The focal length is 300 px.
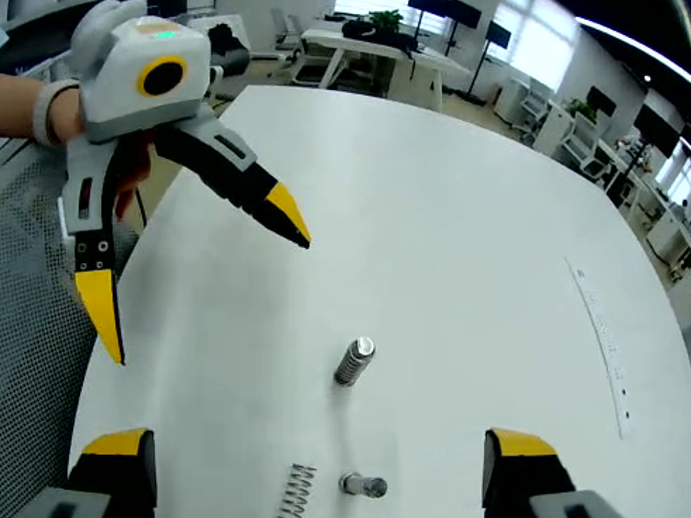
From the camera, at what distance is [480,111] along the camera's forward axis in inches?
140.21

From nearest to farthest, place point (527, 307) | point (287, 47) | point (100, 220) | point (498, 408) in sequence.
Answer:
point (100, 220)
point (498, 408)
point (527, 307)
point (287, 47)

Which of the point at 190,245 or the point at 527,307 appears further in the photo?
the point at 527,307

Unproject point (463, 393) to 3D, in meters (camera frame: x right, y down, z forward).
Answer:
(0.101, 0.108, 0.216)

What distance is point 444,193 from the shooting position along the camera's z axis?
403 millimetres

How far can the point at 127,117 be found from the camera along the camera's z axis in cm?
11.9

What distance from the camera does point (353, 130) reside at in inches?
19.11

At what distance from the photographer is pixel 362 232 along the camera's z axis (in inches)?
12.39

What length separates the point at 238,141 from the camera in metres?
0.191

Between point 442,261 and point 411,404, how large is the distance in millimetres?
162

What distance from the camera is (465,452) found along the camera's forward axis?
0.598 ft

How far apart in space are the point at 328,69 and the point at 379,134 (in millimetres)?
1564

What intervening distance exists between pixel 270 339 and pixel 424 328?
0.432 ft

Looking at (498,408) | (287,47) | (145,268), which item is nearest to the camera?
(498,408)

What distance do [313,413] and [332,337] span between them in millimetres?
64

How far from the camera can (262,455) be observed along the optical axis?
16.0 cm

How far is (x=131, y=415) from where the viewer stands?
15.2cm

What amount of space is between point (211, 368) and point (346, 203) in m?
0.232

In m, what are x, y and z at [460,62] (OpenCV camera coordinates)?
(1.729, -2.928, 3.435)

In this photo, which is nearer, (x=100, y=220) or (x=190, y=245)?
(x=100, y=220)

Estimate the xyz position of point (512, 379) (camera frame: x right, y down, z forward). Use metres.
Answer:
(0.161, 0.107, 0.231)

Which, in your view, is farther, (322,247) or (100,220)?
(322,247)

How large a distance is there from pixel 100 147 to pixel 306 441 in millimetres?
231
